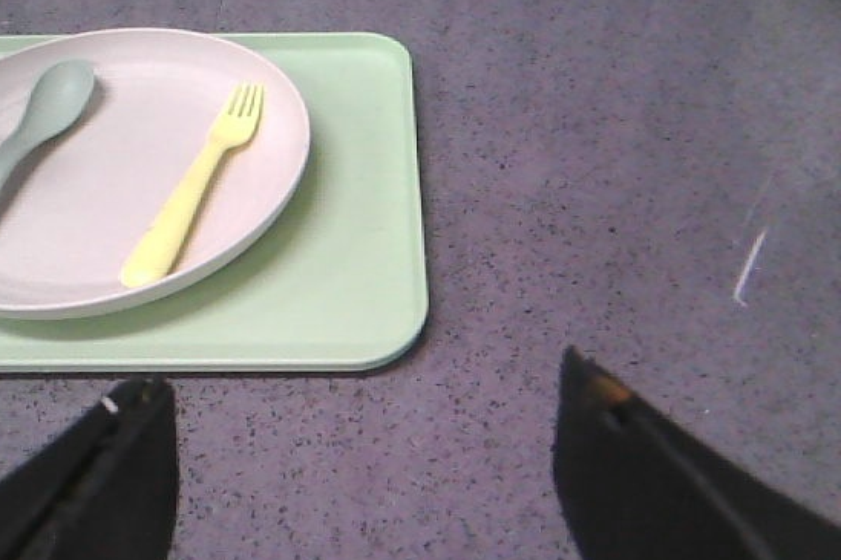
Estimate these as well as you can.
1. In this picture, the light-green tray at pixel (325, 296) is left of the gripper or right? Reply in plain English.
left
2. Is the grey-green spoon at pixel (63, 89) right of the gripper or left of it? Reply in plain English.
Left, judging by the image.
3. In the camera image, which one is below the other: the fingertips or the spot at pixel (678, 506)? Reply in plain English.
In the camera image, the spot at pixel (678, 506) is below the fingertips.
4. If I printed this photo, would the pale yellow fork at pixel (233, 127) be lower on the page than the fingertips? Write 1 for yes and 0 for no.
0.
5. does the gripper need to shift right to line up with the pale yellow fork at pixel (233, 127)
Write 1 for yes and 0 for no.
0
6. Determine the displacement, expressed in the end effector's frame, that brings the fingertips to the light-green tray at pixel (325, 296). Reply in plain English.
It's 1.4 cm left, 8.6 cm down and 22.0 cm forward in the gripper's frame.
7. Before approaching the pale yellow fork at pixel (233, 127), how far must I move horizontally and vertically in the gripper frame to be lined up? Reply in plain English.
Aligning the claw with the pale yellow fork at pixel (233, 127) in the tool frame takes 7.2 cm left and 3.3 cm down.
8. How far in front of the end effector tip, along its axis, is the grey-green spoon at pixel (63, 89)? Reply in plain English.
Roughly 34.9 cm.
